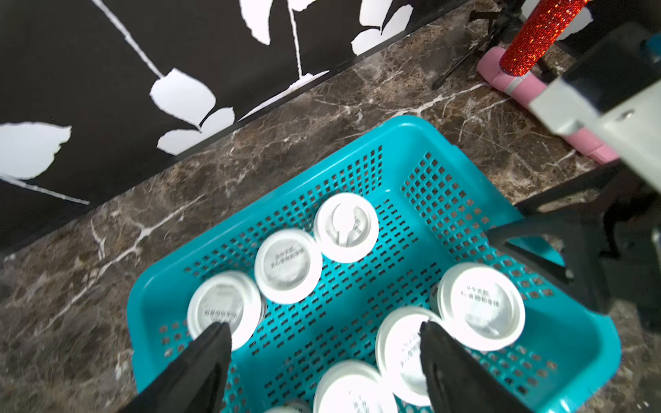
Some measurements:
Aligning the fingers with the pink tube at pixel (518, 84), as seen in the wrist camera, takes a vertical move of 3.0 inches up.
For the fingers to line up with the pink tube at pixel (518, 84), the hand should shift 11.6 inches right.
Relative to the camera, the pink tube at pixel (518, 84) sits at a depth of 13.8 inches.
